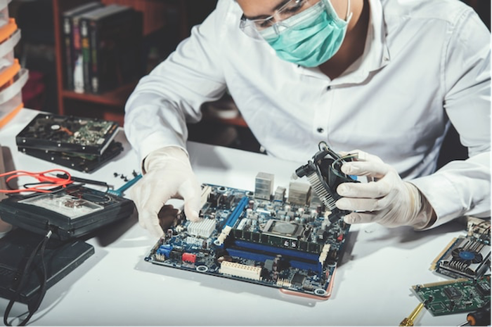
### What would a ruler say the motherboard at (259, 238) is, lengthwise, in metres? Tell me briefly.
My estimate is 0.26 m.

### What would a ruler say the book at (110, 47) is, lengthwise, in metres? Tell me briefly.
My estimate is 0.22 m.

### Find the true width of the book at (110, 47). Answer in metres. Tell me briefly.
About 0.15 m.

